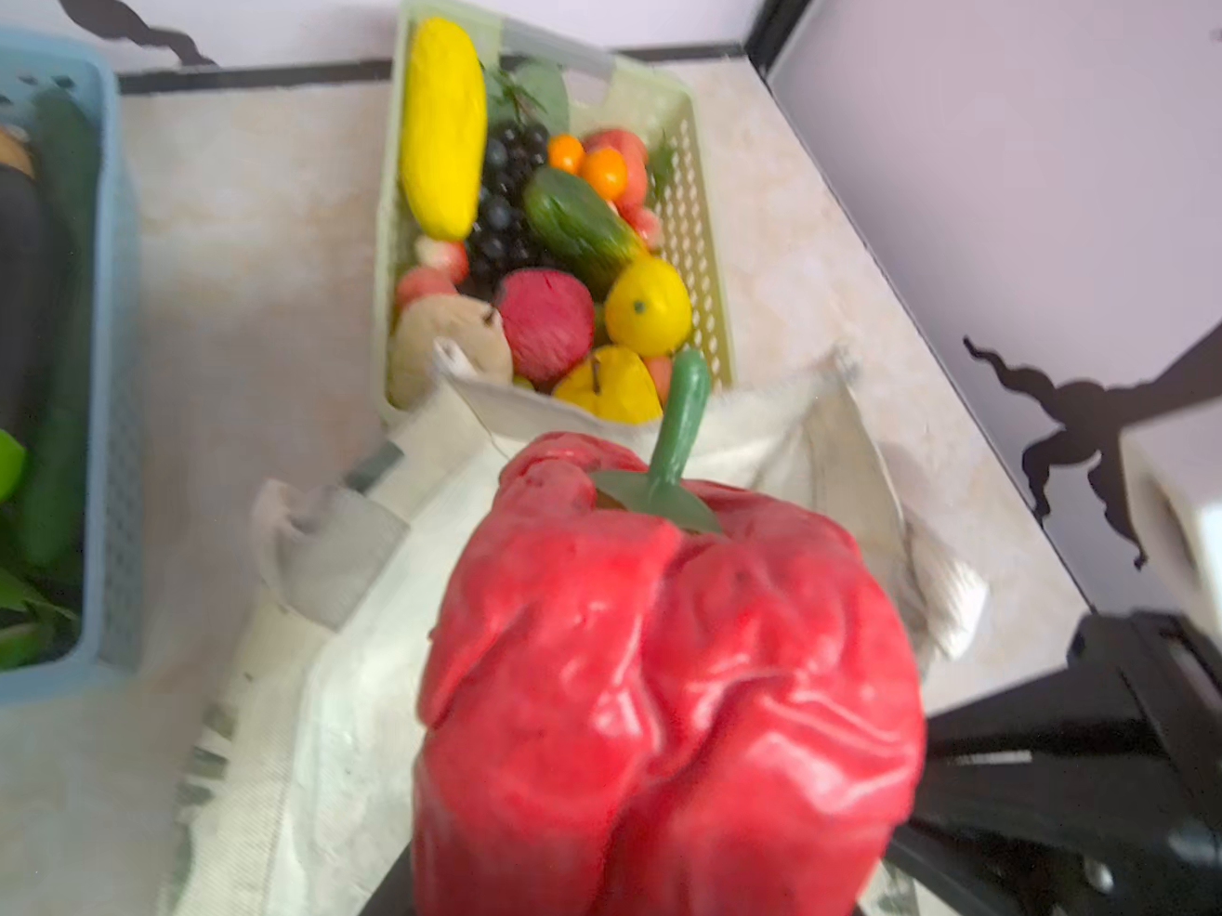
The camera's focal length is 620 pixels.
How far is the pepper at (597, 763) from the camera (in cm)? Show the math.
Real span ≈ 5.0 cm
Edge pixels: (418, 703), (879, 859)
Span in pixels = √((879 - 418)² + (859 - 703)²) = 487 px
Depth = focal length · real span / span in pixels = 620 · 5.0 / 487 = 6.4 cm
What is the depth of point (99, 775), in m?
0.280
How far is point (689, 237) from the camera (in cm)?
44.0
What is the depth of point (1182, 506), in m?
0.107
